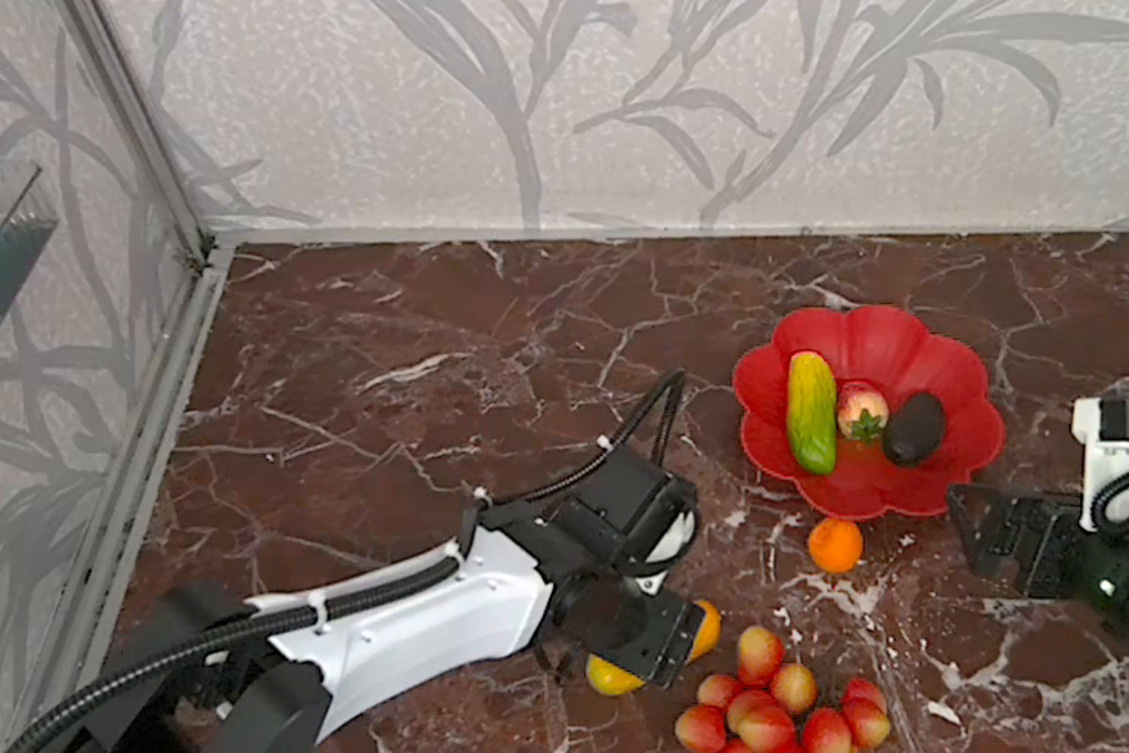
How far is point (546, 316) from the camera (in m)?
1.172
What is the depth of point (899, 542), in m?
0.998
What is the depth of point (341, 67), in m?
1.105
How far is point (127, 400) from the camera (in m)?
1.146
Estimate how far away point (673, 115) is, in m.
1.159
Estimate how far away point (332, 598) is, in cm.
52.3
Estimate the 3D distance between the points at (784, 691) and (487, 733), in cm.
24.4
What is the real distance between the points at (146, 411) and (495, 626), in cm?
70.9
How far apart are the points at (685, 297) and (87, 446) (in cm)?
62.0
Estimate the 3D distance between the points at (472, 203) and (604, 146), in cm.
17.6
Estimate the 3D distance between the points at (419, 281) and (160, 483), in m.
0.335
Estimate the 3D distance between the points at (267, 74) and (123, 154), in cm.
17.6
